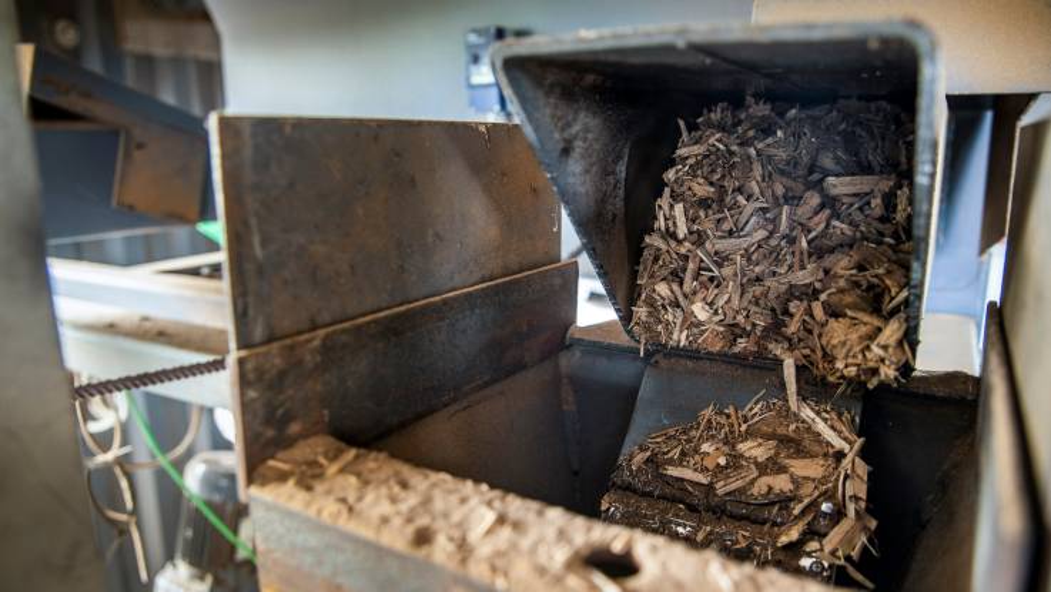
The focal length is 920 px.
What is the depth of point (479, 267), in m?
0.805
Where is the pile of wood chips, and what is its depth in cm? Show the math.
Position in the image: (786, 240)
Edges: (643, 345), (911, 131)
Span in the image = √((911 - 643)² + (345 - 131)²) = 343 px
Actual span ≈ 29.7 cm
Depth = focal length × actual span / span in the image = 920 × 29.7 / 343 = 79.7 cm
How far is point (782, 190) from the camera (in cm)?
79.8
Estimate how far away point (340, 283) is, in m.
0.660
